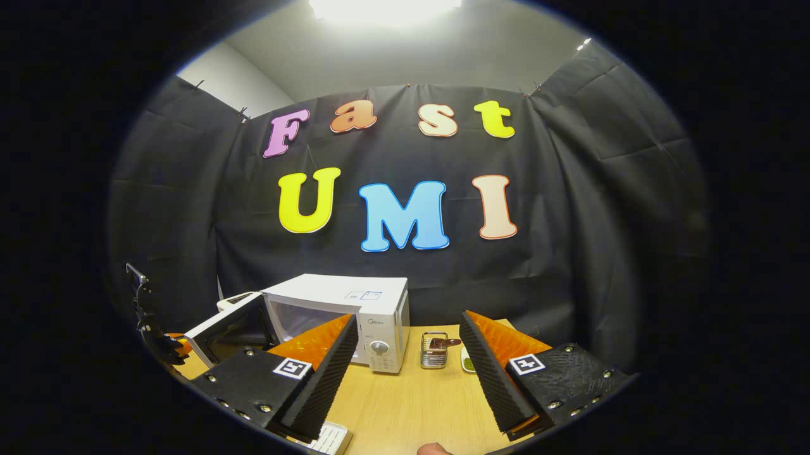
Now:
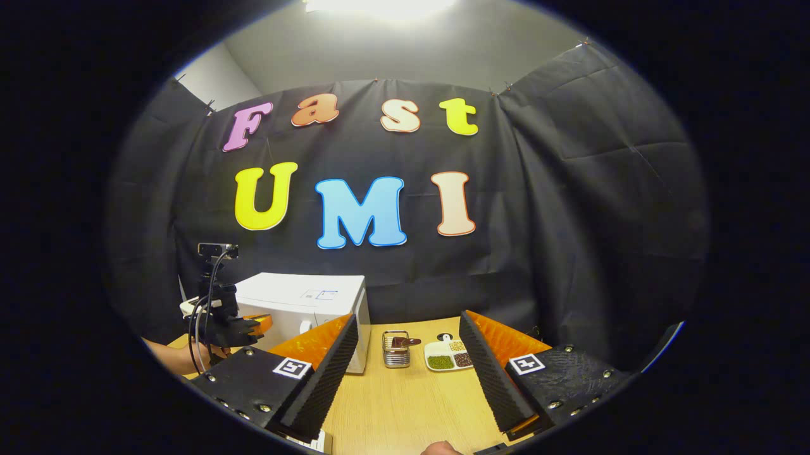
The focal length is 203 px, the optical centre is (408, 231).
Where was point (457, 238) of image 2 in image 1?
[499, 241]
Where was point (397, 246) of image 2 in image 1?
[439, 250]
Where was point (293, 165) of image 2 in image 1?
[336, 171]
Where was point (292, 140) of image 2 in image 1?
[332, 146]
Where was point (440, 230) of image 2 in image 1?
[482, 233]
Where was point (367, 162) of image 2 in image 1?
[409, 167]
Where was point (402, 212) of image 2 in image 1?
[444, 216]
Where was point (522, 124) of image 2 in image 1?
[556, 125]
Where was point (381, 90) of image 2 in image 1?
[415, 95]
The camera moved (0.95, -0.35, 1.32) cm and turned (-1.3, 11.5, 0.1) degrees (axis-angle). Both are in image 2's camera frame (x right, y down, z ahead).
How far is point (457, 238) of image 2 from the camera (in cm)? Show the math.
In image 1: (499, 241)
Lens distortion: small
Without the rotation = (499, 241) rotated by (1.3, -11.5, -0.1) degrees = (454, 236)
Shift in x = 454 - 457 = -3 px, too small to triangulate
Estimated depth: about 82.4 cm
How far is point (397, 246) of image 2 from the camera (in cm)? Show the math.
In image 1: (439, 250)
Lens distortion: small
Without the rotation = (439, 250) rotated by (1.3, -11.5, -0.1) degrees = (398, 245)
Shift in x = 398 - 397 = 1 px, too small to triangulate
Estimated depth: about 78.3 cm
